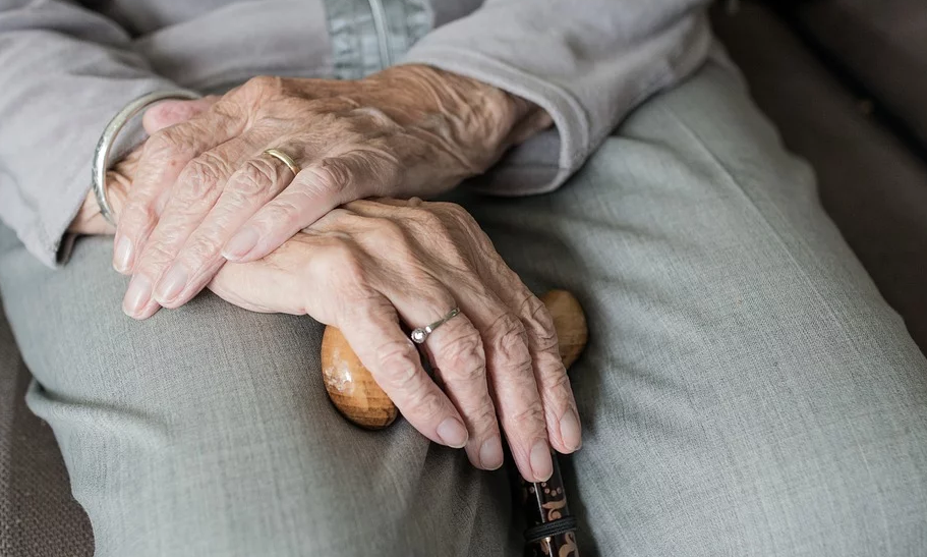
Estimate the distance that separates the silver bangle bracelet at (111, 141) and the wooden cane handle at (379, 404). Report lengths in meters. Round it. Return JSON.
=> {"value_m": 0.18}
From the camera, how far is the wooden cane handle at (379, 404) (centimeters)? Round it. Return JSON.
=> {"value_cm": 45}
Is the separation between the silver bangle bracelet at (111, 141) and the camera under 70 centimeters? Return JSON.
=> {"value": true}
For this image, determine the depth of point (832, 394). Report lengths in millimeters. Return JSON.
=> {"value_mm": 466}
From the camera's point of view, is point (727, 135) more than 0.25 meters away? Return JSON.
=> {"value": true}
